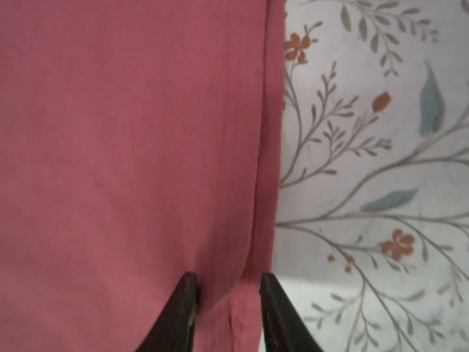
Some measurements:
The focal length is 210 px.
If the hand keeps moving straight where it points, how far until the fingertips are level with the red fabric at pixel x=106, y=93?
3.8 centimeters
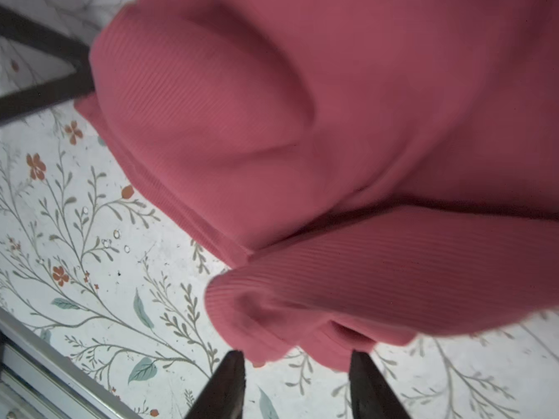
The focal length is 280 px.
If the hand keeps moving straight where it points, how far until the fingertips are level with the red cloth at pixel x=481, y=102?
4.8 centimeters
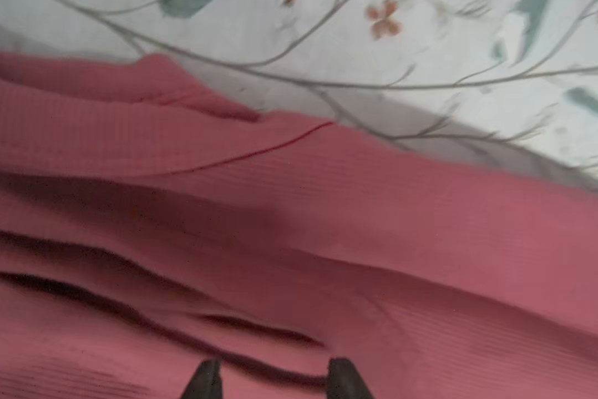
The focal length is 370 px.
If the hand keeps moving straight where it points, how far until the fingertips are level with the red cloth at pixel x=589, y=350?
3.5 centimeters
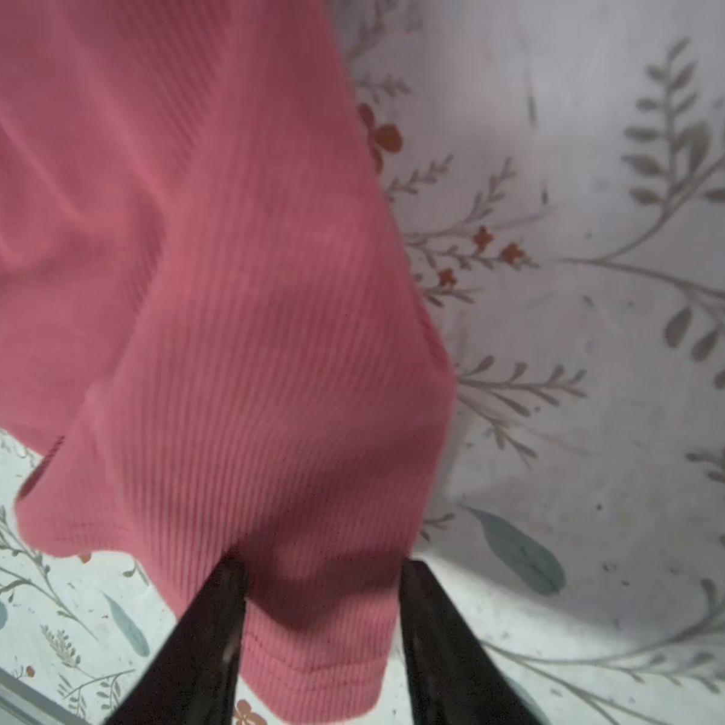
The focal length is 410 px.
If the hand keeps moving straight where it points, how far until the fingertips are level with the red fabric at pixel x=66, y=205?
2.9 centimeters
